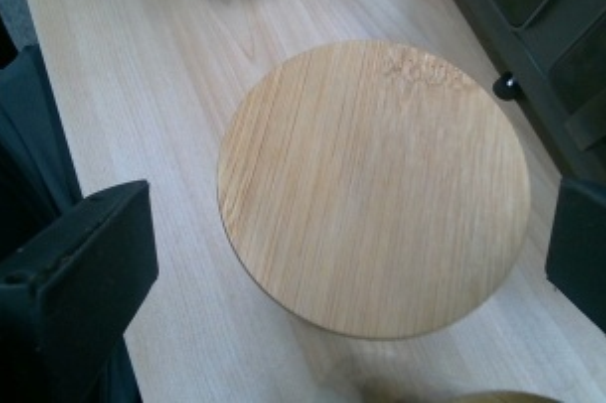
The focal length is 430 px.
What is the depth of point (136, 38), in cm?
28.4
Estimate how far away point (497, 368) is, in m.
0.224
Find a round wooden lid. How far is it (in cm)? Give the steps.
Pixel: (376, 179)
Endpoints: (219, 190), (527, 190)
Span in pixels = 527 - 219 = 308 px
Physical span ~ 6.6 cm
Depth = focal length * physical span / span in pixels = 430 * 6.6 / 308 = 9.2 cm
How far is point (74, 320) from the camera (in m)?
0.062
